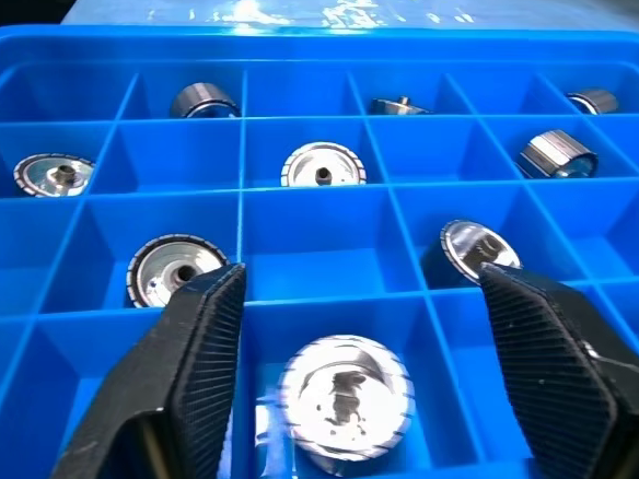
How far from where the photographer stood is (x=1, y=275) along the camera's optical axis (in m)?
0.162

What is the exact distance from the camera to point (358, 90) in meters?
0.237

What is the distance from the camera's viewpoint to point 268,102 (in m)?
0.234

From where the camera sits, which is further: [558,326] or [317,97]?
[317,97]

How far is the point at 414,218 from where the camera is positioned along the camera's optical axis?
17.5 centimetres

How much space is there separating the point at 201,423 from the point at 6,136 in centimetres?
17.9

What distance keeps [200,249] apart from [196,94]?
9.4 cm

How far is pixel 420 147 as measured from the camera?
210 mm

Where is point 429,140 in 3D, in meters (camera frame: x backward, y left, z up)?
(-0.209, -0.053, 0.048)

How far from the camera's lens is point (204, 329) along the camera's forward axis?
7.1 centimetres

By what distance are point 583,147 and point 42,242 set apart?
0.760ft

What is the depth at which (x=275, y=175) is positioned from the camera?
20.5 centimetres

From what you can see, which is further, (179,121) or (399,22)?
(399,22)

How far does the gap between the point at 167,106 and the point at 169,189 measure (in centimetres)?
5.4

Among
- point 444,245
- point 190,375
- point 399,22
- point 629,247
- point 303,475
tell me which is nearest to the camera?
point 190,375

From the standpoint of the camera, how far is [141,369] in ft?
0.210

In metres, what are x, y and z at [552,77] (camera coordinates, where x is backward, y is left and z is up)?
(-0.245, -0.133, 0.093)

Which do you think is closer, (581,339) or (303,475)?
(581,339)

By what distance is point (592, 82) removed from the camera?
247 mm

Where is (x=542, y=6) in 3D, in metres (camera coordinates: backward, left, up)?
(-0.465, -0.243, 0.256)

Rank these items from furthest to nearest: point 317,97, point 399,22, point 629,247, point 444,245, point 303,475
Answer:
1. point 399,22
2. point 317,97
3. point 629,247
4. point 444,245
5. point 303,475

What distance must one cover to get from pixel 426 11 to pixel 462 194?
341 mm
